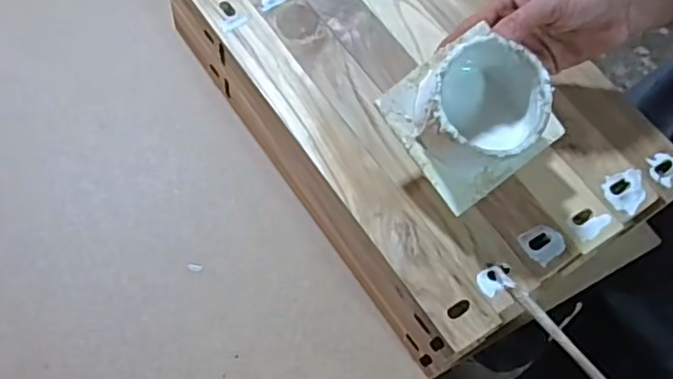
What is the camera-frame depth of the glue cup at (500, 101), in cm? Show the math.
Edges: (492, 31), (492, 156)
Actual size parallel to the image plane ≈ 9.0 cm
Size in the image = 156 − 31 = 125 px
Focal length ≈ 600 px
Depth = focal length × actual size ÷ size in the image = 600 × 9.0 ÷ 125 = 43.2 cm
